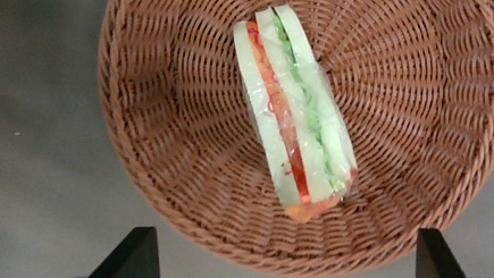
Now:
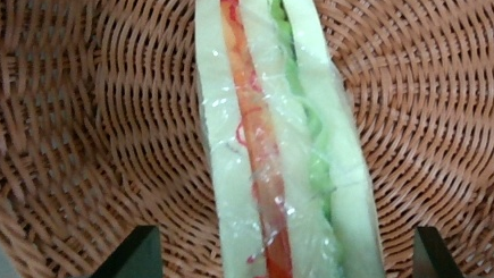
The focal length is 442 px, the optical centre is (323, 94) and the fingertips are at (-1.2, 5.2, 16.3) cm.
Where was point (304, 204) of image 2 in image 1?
[306, 136]
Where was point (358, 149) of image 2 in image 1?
[334, 106]
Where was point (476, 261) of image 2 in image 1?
[429, 172]
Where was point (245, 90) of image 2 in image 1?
[270, 83]
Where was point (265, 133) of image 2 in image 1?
[282, 104]
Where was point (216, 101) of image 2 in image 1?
[254, 91]
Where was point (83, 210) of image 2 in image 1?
[181, 169]
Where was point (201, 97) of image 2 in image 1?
[245, 90]
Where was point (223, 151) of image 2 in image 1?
[262, 116]
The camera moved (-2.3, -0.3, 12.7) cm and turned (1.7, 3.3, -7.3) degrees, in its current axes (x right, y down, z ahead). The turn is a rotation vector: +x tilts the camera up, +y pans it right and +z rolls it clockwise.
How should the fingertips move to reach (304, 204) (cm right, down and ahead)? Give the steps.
Match in image 1: (306, 136)
Lens distortion: small
With the camera's turn undone = (306, 136) rotated by (-1.7, -3.3, 7.3) degrees = (274, 145)
Parallax in y = 145 - 204 = -59 px
Pixels from centre = 145 - 94 = 51 px
Depth = (focal length * move down - pixels from centre * move ahead) / parallax = (442 * (-0.3) - 51 * 12.7) / (-59) = (-132.6 - 647.7) / (-59) = -780.3 / (-59) = 13.2 cm
Right of the camera = (x - centre x) * depth / focal length = (304 - 323) * 13.2 / 442 = -0.6 cm
Down from the camera = (y - centre y) * depth / focal length = (204 - 94) * 13.2 / 442 = 3.3 cm
Offset = (right, down, depth) - fingertips = (-0.6, 3.3, 13.2) - (-1.2, 5.2, 16.3) = (0.6, -1.9, -3.1) cm
Between the fingers? no
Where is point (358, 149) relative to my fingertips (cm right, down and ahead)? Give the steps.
Match in image 1: (334, 106)
Lens distortion: small
With the camera's turn undone = (334, 106) rotated by (-1.7, -3.3, 7.3) degrees = (306, 119)
Parallax in x = 306 - 358 = -52 px
Pixels from centre = 306 - 323 = -17 px
Depth = (focal length * move right - pixels from centre * move ahead) / parallax = (442 * (-2.3) - (-17) * 12.7) / (-52) = (-1016.6 - (-215.9)) / (-52) = -800.7 / (-52) = 15.4 cm
Right of the camera = (x - centre x) * depth / focal length = (358 - 323) * 15.4 / 442 = 1.2 cm
Down from the camera = (y - centre y) * depth / focal length = (149 - 94) * 15.4 / 442 = 1.9 cm
Offset = (right, down, depth) - fingertips = (1.2, 1.9, 15.4) - (-1.2, 5.2, 16.3) = (2.4, -3.3, -0.9) cm
Between the fingers? no
